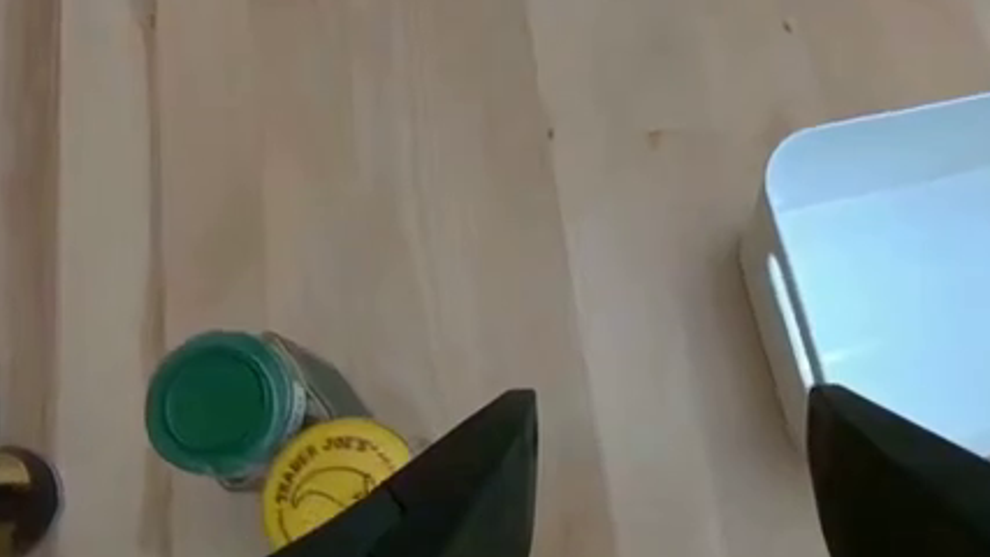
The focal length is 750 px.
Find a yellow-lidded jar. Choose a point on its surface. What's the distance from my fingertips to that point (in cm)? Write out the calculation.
Where the fingertips would meet: pixel (669, 418), depth ≈ 10.9 cm
Yellow-lidded jar: pixel (344, 456), depth ≈ 22.6 cm
Ahead = object depth - fingertip depth = 22.6 - 10.9 = 11.7 cm
Right of the fingertips ≈ -8.7 cm
Down from the fingertips ≈ 3.1 cm
Straight-line distance = sqrt(ahead^2 + right^2 + down^2) = sqrt(11.7^2 + (-8.7)^2 + 3.1^2) = 14.9 cm
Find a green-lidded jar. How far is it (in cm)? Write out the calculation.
Location: (246, 388)
Edges: (199, 336), (274, 450)
Size in pixels = sqrt((274 - 199)^2 + (450 - 336)^2) = 136 px
Real size ≈ 4.4 cm
Depth = focal length * real size / size in pixels = 750 * 4.4 / 136 = 24.3 cm
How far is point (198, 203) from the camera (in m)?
0.36
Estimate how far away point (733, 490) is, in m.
0.33
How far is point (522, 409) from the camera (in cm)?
9.8
